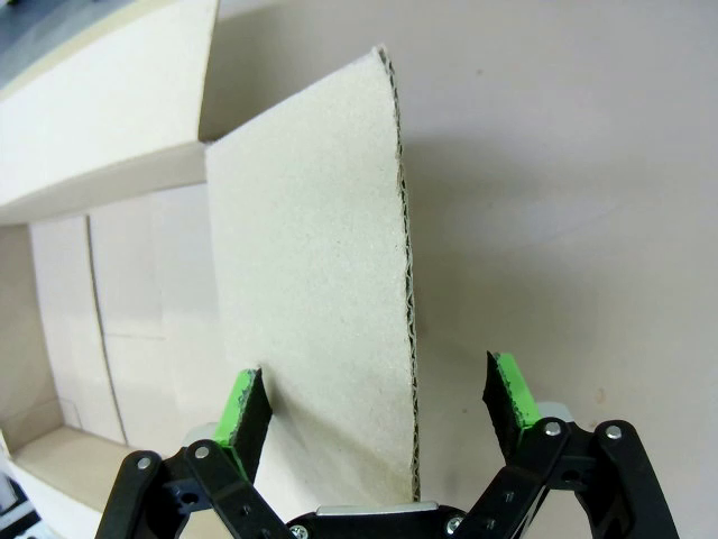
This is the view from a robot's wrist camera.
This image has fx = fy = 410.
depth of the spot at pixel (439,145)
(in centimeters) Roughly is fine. 24 cm from the camera.
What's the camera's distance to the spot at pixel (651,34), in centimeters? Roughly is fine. 19 cm from the camera.
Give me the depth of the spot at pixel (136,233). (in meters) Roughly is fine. It's about 0.31 m away.
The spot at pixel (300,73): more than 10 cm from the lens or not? yes
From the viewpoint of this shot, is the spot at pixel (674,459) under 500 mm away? yes
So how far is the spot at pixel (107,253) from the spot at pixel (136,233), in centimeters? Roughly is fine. My estimate is 4 cm.
